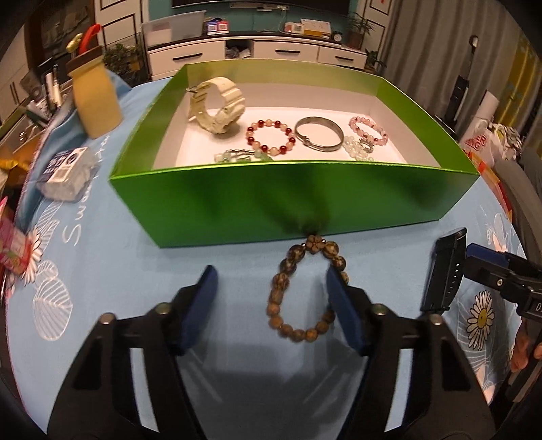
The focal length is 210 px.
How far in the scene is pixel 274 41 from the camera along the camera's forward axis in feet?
4.23

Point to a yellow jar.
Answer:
[96,98]

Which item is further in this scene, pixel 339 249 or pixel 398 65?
pixel 398 65

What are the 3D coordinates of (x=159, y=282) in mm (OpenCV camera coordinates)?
(-77, 47, 124)

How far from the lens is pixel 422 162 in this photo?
193 mm

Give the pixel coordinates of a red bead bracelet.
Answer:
(271, 136)

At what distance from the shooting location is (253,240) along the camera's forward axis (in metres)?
0.14

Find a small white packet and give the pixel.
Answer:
(64, 174)

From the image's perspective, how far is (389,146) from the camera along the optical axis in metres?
0.24

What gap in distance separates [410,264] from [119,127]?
15.72 inches

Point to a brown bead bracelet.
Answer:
(306, 287)

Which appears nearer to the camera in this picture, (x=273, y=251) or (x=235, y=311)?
(x=235, y=311)

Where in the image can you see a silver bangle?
(318,133)

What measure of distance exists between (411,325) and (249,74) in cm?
28.3

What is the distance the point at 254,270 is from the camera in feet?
0.45

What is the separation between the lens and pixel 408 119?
0.20m

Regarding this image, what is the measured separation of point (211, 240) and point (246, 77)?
0.681 ft

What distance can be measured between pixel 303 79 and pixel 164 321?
28.6 centimetres

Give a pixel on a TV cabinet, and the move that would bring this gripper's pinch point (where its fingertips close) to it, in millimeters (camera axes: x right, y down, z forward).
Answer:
[271,50], offset (4, -1416, 1227)

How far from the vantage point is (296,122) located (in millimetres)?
231

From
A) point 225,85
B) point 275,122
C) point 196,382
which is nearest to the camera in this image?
point 196,382

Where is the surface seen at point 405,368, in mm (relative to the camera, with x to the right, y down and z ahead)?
(97, 111, 95)

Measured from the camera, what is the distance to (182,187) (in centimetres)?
9.1
